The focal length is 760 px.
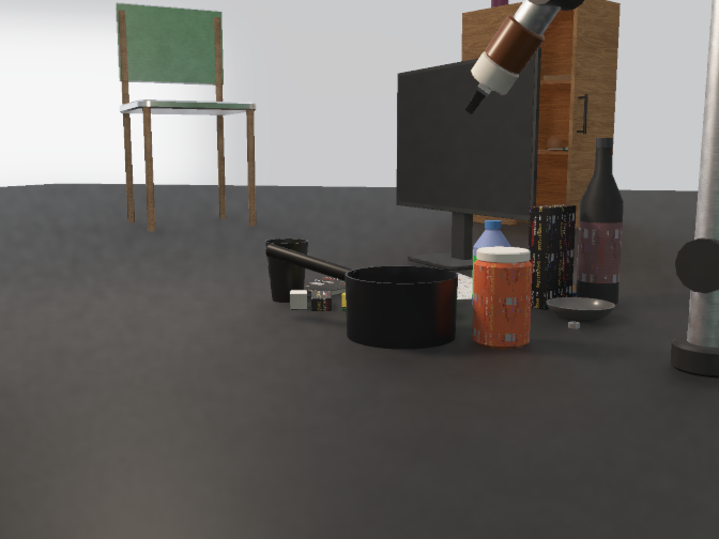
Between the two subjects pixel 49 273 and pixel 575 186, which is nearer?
pixel 49 273

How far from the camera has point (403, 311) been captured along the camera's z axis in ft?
3.514

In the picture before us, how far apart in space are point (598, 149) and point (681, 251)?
0.466 meters

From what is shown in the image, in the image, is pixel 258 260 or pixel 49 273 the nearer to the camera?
pixel 49 273

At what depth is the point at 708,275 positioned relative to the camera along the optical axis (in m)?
0.936

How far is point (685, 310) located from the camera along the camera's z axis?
134.6 centimetres

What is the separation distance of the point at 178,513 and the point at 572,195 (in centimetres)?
234.9

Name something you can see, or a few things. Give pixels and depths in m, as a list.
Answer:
- bottle (600,231): 1.375 m
- jar (502,297): 1.063 m
- box (551,252): 1.341 m
- monitor (467,150): 1.837 m

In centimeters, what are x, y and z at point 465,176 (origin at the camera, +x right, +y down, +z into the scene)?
(25.8, -22.5, 184.9)

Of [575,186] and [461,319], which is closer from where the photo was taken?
[461,319]

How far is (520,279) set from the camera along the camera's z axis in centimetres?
106.3

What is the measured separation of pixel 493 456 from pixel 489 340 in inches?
15.24

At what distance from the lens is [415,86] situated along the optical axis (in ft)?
6.639

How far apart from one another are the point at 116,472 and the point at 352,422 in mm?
241

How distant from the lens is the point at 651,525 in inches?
22.58

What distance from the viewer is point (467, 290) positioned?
1.540m

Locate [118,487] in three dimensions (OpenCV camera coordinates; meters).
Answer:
(-0.202, 0.183, 0.634)

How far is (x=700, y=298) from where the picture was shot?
0.958m
